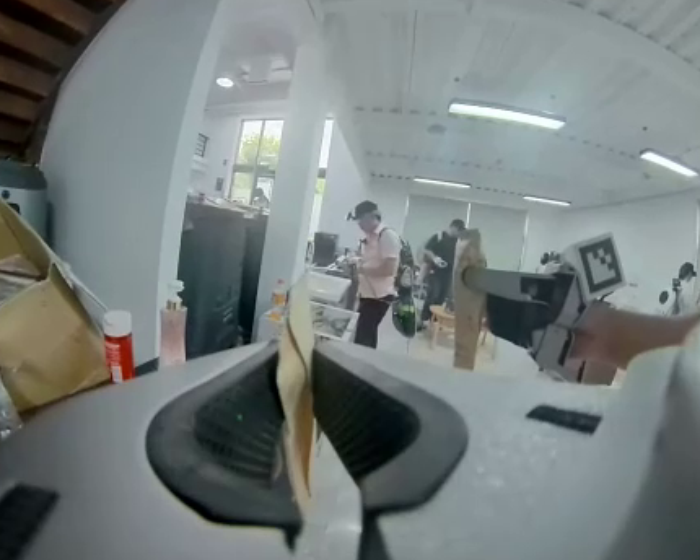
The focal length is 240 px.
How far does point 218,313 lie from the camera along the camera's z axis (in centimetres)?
126.0

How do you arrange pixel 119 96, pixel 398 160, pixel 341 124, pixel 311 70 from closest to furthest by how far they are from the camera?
1. pixel 119 96
2. pixel 311 70
3. pixel 341 124
4. pixel 398 160

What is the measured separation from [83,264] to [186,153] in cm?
90.3

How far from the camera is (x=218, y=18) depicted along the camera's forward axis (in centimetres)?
55.2

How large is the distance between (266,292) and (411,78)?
2516 millimetres

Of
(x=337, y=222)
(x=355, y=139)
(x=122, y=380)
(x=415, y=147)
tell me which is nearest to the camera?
(x=122, y=380)

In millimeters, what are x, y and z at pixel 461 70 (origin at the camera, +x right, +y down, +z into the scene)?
(1180, -1897, 1776)

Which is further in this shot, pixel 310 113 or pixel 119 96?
pixel 310 113

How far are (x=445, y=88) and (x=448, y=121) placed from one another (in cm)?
78.2

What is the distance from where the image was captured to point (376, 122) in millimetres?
2920

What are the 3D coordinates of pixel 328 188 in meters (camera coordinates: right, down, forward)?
(-0.489, -2.202, 5.597)

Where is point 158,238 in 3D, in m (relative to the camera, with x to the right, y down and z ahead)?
(-0.697, -0.126, 0.723)

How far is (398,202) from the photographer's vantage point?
5833 millimetres

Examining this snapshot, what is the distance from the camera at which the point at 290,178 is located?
147.9cm

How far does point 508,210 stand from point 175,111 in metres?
6.975

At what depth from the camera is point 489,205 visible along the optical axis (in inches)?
226.06

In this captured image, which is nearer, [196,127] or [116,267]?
[196,127]

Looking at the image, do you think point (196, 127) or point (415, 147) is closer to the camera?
point (196, 127)

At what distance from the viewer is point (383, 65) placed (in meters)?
1.848

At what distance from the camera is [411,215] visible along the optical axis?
592.4cm

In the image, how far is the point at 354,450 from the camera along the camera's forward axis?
3.48 inches

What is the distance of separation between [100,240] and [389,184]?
583.6 cm

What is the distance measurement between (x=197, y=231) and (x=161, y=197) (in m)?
0.312
